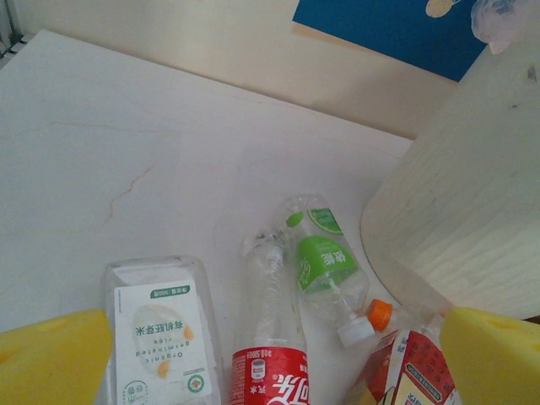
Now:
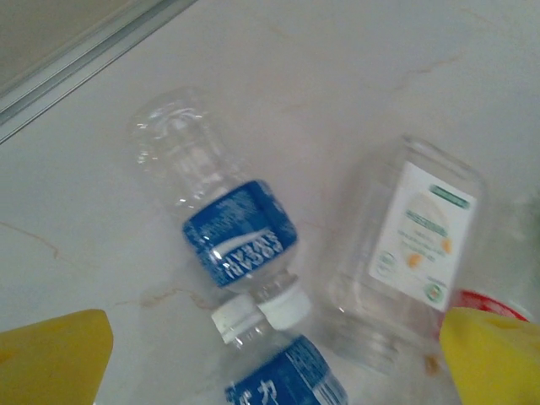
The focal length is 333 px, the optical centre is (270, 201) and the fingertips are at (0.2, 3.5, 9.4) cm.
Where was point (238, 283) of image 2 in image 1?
out of view
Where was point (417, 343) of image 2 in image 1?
out of view
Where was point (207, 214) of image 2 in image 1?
out of view
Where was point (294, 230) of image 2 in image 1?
out of view
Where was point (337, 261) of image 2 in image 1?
out of view
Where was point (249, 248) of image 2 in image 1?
out of view
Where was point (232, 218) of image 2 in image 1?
out of view
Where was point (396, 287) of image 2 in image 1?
out of view
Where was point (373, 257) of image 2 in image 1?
[117, 399]
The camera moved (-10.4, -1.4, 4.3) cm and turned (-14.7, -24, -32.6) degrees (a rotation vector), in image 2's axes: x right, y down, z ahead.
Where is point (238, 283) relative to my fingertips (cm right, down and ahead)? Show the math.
In image 1: out of view, so can't triangulate
Depth ≈ 19.5 cm
Right of the camera = (x - centre x) * depth / focal length = (238 - 270) * 19.5 / 333 = -1.9 cm
Down from the camera = (y - centre y) * depth / focal length = (283 - 201) * 19.5 / 333 = 4.8 cm
From the fingertips = (right, down, depth) - fingertips = (-1.9, 4.8, 19.5) - (0.2, 3.5, 9.4) = (-2.1, 1.3, 10.1) cm
Between the fingers? no
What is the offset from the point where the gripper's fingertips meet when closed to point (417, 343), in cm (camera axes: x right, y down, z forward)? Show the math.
In image 1: out of view, so can't triangulate
Depth ≈ 21.9 cm
Right of the camera = (x - centre x) * depth / focal length = (417 - 270) * 21.9 / 333 = 9.7 cm
Down from the camera = (y - centre y) * depth / focal length = (343 - 201) * 21.9 / 333 = 9.3 cm
From the fingertips = (right, down, depth) - fingertips = (9.7, 9.3, 21.9) - (0.2, 3.5, 9.4) = (9.5, 5.8, 12.5) cm
Between the fingers? no
